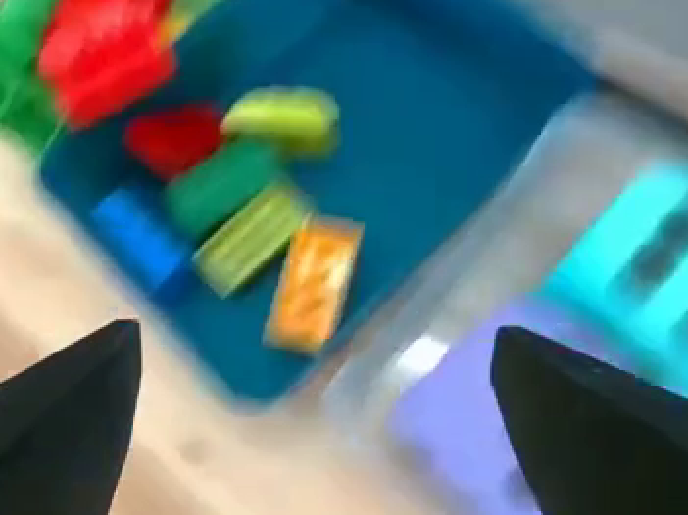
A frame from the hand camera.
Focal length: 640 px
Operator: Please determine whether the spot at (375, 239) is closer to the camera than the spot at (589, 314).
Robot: No.
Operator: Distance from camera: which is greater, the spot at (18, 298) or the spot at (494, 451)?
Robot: The spot at (18, 298).
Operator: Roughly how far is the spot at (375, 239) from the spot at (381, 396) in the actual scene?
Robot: About 9 centimetres.
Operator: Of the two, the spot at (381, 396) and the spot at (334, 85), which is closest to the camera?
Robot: The spot at (381, 396).
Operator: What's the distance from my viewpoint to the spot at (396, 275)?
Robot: About 38 centimetres.
